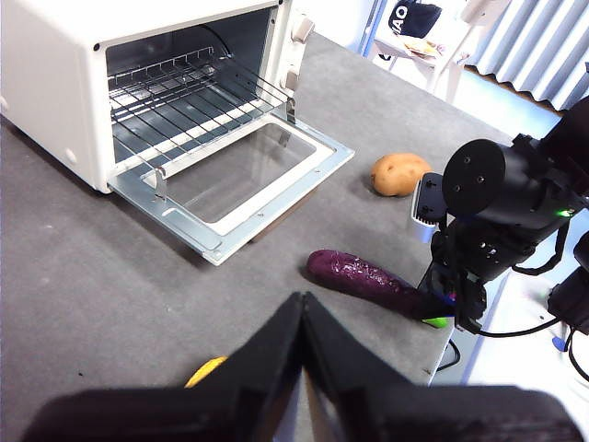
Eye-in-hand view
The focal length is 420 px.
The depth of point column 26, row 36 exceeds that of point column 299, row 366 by 0.267 meters.
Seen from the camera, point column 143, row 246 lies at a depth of 0.459 meters.
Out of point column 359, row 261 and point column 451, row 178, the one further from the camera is point column 359, row 261.
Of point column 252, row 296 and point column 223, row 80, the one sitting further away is point column 223, row 80.
